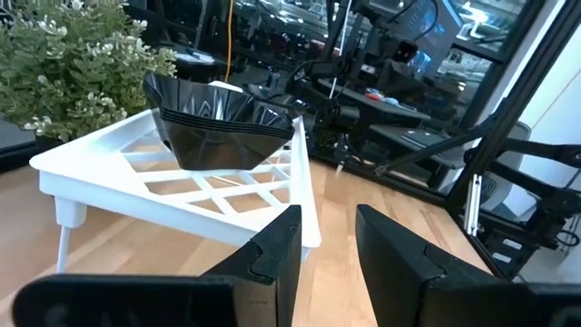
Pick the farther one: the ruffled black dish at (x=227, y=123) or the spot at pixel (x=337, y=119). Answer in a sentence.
Of the ruffled black dish at (x=227, y=123) and the spot at pixel (x=337, y=119), the one farther from the camera is the spot at pixel (x=337, y=119).
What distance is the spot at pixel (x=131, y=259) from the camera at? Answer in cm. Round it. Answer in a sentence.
The spot at pixel (x=131, y=259) appears at a camera distance of 28 centimetres.
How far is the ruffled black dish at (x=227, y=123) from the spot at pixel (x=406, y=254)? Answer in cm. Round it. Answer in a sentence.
The distance of the ruffled black dish at (x=227, y=123) from the spot at pixel (x=406, y=254) is about 13 centimetres.
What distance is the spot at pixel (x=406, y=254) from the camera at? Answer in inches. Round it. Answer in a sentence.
The distance from the camera to the spot at pixel (x=406, y=254) is 3 inches.
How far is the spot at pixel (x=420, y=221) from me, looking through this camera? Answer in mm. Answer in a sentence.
The depth of the spot at pixel (x=420, y=221) is 644 millimetres.
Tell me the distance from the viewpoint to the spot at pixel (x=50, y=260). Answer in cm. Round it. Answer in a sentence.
From the viewpoint of this photo, the spot at pixel (x=50, y=260) is 25 centimetres away.
